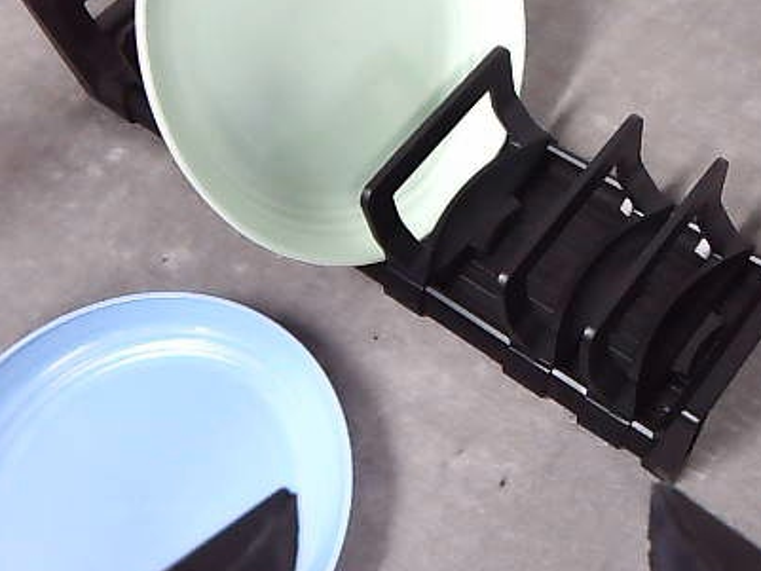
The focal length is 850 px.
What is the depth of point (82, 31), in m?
0.463
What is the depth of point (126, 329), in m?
0.406
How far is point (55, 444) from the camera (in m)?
0.396
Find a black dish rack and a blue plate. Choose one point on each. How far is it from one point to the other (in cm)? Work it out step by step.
Black dish rack: pixel (619, 298), depth ≈ 33.5 cm
Blue plate: pixel (143, 418), depth ≈ 40.1 cm
Offset across the image ≈ 21.8 cm
Depth offset = 40.1 − 33.5 = 6.6 cm
Distance = √(offset across the image² + depth offset²) = √(21.8² + 6.6²) = 22.8 cm
